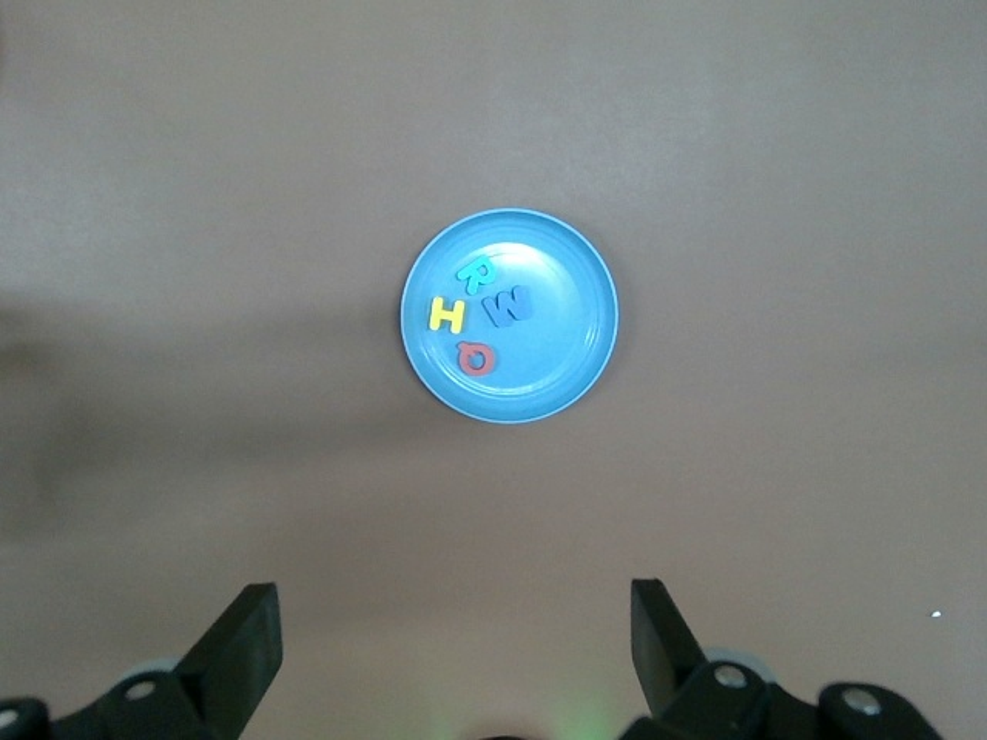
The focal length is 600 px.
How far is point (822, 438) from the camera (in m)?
0.597
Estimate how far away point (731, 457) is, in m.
0.600
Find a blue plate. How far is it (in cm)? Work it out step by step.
Location: (509, 301)
Edge pixels: (401, 316), (617, 316)
Size in pixels = 617 - 401 = 216 px
Real size: about 19.6 cm
Depth = focal length * real size / size in pixels = 600 * 19.6 / 216 = 54.4 cm
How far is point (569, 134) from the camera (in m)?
0.527
